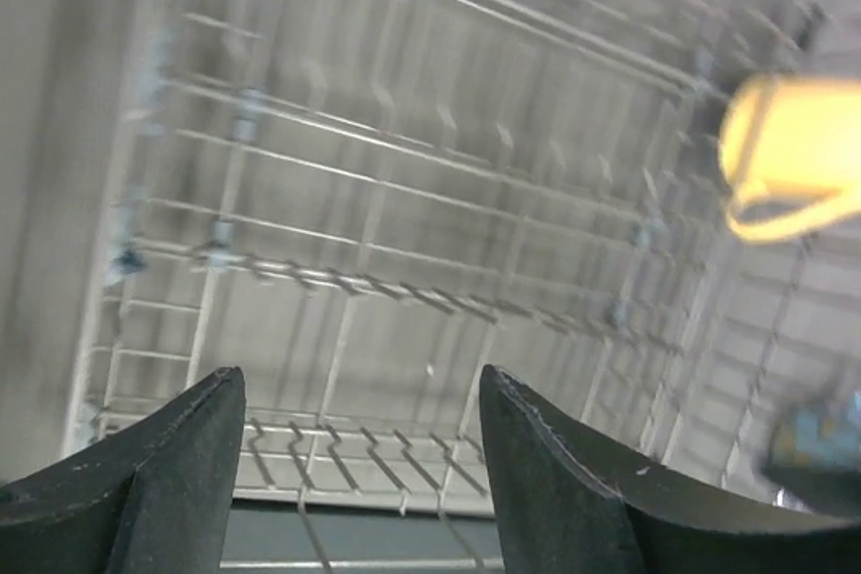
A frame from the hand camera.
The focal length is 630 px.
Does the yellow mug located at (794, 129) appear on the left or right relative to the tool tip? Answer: My answer: right.
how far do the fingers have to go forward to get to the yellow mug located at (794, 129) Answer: Looks like 272 mm.
